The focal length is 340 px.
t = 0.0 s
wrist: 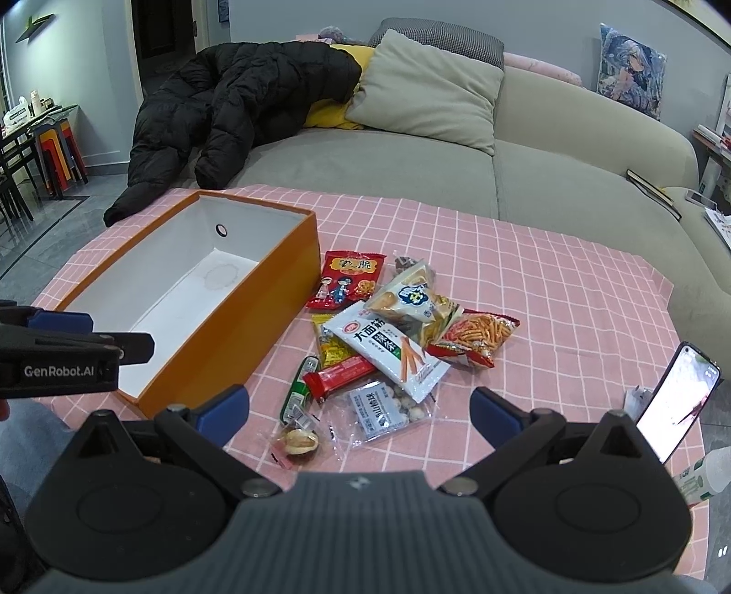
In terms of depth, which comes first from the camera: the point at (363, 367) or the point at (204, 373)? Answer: the point at (204, 373)
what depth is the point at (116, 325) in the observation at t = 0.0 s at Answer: 0.387m
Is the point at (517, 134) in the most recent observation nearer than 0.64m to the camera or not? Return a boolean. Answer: false
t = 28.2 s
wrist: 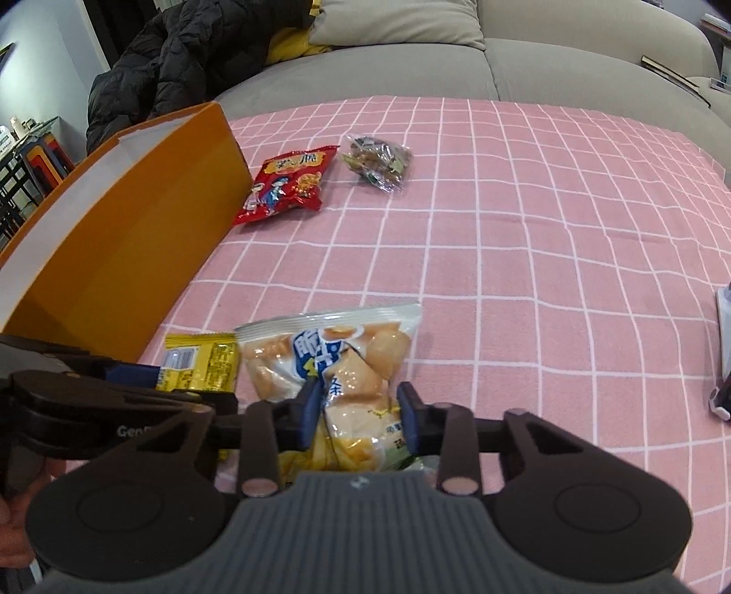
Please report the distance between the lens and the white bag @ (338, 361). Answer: 0.143m
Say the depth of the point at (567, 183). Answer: 0.274m
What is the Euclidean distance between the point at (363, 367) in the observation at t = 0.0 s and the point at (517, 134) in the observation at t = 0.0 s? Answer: 1.089m
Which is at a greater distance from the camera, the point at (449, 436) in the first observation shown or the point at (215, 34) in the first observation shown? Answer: the point at (215, 34) in the first observation shown
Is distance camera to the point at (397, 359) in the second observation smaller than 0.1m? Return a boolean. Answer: false
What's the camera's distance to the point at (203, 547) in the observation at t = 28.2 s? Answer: 0.039m
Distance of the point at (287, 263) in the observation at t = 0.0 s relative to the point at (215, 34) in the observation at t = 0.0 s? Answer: 2.957m
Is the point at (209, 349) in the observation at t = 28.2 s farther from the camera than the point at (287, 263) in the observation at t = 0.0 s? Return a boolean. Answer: false
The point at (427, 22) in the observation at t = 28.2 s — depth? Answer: 0.617m
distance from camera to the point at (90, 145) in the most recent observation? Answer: 0.563m
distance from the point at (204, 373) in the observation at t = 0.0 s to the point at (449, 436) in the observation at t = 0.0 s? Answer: 0.250m
